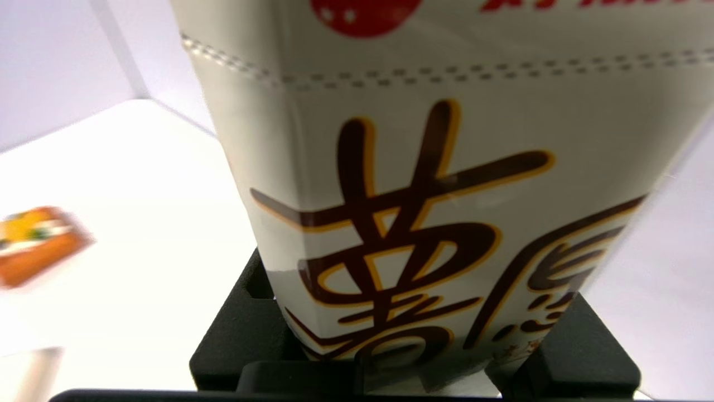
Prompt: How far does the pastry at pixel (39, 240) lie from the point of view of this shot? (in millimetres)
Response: ~423 millimetres

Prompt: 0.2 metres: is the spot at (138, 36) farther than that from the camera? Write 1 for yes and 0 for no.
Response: 1

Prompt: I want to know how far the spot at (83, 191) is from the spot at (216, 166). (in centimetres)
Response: ~19 centimetres

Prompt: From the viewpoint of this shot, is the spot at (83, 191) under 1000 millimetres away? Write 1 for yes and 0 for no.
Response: 1

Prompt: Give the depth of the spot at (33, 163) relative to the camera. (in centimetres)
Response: ~58 centimetres

